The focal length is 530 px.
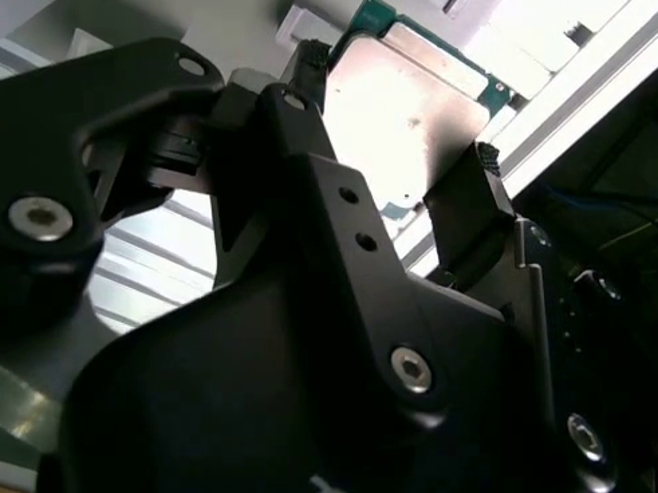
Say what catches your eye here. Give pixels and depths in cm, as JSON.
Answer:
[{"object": "cpu", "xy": [406, 109], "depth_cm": 14.6}]

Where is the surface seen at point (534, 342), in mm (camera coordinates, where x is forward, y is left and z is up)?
(91, -36, -17)

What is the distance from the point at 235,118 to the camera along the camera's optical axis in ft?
0.363

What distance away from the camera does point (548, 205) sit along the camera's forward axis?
126.9 cm

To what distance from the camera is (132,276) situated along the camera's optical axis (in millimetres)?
356

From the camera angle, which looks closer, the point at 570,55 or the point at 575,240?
the point at 570,55

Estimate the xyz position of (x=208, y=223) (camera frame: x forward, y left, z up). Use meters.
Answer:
(0.324, 0.072, 0.014)

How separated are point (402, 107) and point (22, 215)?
0.344ft

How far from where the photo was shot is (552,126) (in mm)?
265

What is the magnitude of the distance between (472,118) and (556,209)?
124.1 centimetres

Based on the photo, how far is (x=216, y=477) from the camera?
5.7 centimetres

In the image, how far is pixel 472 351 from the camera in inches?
3.53

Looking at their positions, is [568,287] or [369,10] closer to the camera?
[568,287]

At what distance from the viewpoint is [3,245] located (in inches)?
2.38

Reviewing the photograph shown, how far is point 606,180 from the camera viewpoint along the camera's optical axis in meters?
1.211

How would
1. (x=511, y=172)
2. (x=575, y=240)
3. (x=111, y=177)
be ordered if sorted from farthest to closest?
(x=575, y=240), (x=511, y=172), (x=111, y=177)

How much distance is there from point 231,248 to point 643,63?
229 mm
